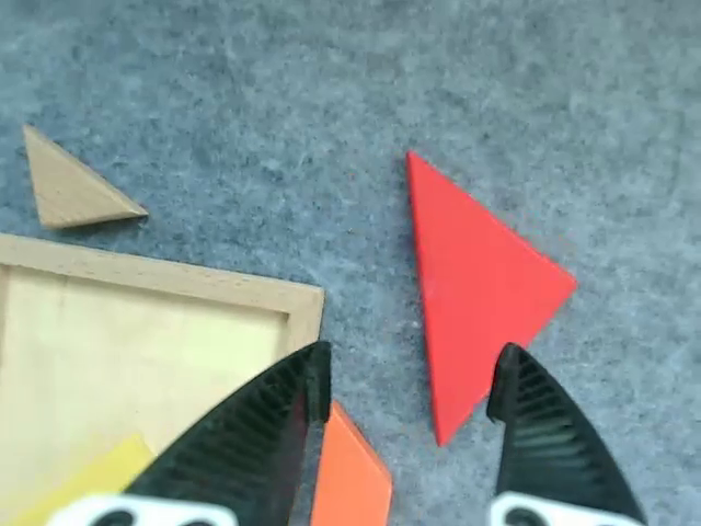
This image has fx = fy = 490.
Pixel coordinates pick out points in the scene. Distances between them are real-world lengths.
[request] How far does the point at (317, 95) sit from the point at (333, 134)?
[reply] around 1.4 cm
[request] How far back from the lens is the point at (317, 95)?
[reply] around 16.5 cm
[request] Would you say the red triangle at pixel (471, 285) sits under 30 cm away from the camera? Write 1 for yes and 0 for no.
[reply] 1
